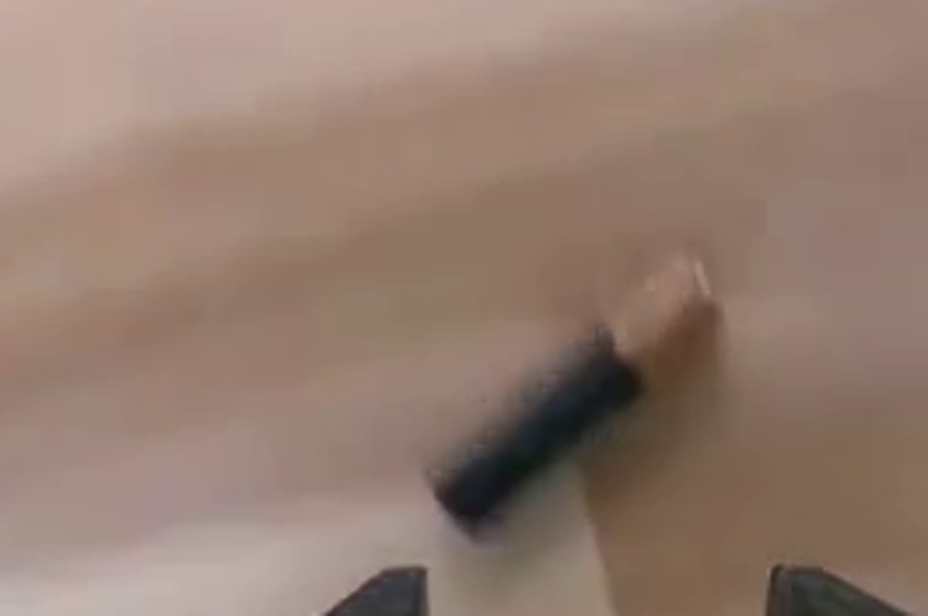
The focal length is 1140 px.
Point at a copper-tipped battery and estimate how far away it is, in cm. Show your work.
Location: (639, 344)
Endpoints: (450, 517), (706, 283)
Apparent size = sqrt((706 - 450)^2 + (517 - 283)^2) = 347 px
True size ≈ 4.6 cm
Distance from the camera = focal length * true size / apparent size = 1140 * 4.6 / 347 = 15.1 cm
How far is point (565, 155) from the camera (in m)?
0.152
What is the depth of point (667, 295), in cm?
15.2
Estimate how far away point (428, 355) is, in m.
0.156
